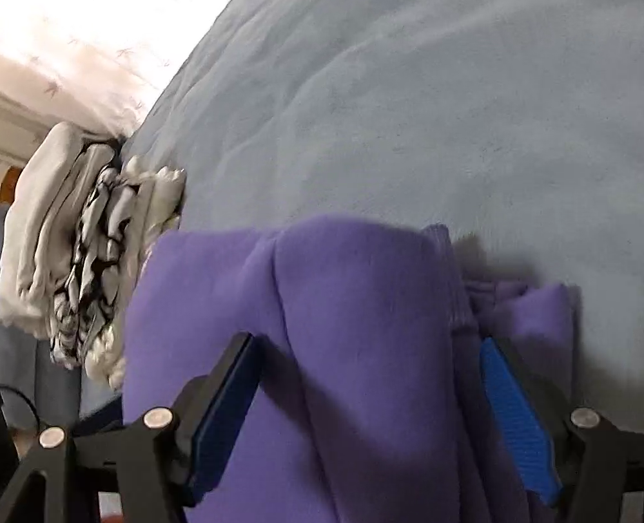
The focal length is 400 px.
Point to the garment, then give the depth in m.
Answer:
(369,371), 0.100 m

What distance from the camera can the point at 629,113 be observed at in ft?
0.382

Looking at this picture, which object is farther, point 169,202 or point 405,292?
point 169,202

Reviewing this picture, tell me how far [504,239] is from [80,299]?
0.459 m

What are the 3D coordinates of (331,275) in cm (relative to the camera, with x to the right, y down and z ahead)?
(0.3, 0.4, 10.8)

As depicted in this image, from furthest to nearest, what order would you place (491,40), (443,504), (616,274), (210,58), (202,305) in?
(210,58) → (491,40) → (202,305) → (616,274) → (443,504)

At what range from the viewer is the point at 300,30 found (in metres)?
0.402

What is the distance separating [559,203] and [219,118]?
0.481 meters

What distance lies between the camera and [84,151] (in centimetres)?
48.9

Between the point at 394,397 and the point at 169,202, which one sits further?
the point at 169,202

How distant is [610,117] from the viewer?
4.86 inches

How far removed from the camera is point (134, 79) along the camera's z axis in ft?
3.797

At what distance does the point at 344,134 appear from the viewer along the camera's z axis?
0.892 ft

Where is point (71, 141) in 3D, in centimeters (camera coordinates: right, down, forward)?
(-36.6, -16.2, 46.7)

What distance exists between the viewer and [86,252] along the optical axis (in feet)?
1.443

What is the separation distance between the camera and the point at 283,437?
11.3cm

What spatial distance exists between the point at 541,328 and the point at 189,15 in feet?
4.105

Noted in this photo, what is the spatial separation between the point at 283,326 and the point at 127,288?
16.78 inches
